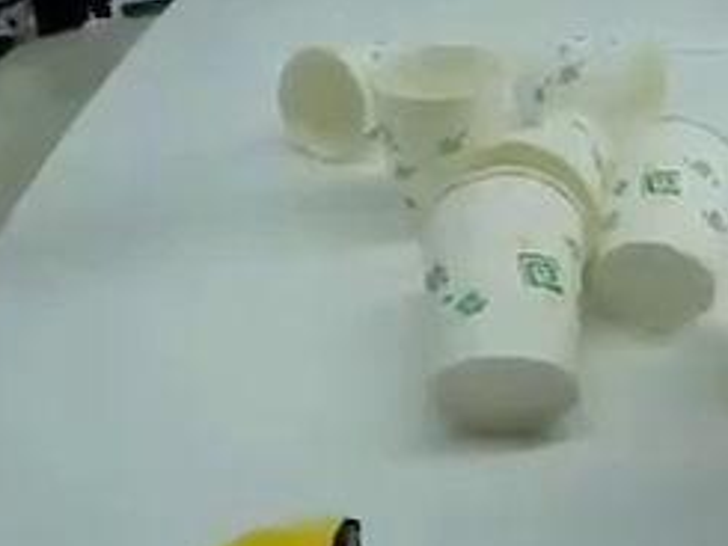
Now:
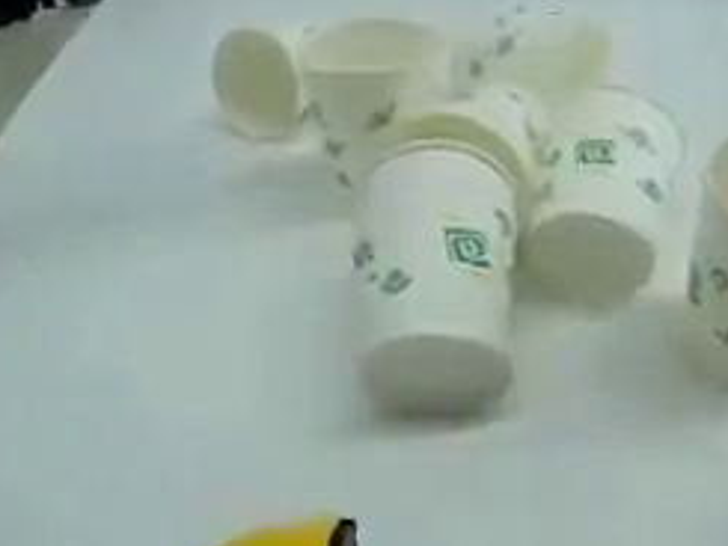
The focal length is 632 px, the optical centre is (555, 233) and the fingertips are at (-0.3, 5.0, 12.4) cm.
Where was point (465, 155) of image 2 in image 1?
[536, 182]
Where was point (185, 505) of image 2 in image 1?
[235, 507]
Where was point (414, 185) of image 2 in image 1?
[486, 211]
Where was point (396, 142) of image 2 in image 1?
[467, 168]
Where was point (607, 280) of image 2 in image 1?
[670, 307]
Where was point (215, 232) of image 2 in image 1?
[281, 249]
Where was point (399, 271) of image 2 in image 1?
[474, 294]
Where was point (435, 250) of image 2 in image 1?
[508, 275]
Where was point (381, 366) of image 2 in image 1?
[451, 386]
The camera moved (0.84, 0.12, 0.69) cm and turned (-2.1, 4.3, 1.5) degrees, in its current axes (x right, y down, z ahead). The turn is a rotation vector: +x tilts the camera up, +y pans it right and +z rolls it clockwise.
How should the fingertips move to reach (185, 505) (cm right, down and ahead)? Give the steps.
Match in image 1: (235, 507)
Lens distortion: too large to triangulate
Depth by eye ≈ 18.2 cm
Right of the camera ≈ -13.2 cm
Down from the camera ≈ 9.7 cm
From the fingertips = (right, down, depth) − fingertips = (-13.2, 9.7, 18.2) − (-0.3, 5.0, 12.4) = (-12.9, 4.7, 5.8) cm
Between the fingers? no
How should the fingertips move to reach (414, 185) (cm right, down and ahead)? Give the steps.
Match in image 1: (486, 211)
Lens distortion: too large to triangulate
Depth by eye ≈ 23.1 cm
Right of the camera ≈ -5.3 cm
Down from the camera ≈ -1.8 cm
From the fingertips = (right, down, depth) − fingertips = (-5.3, -1.8, 23.1) − (-0.3, 5.0, 12.4) = (-5.0, -6.8, 10.7) cm
Between the fingers? no
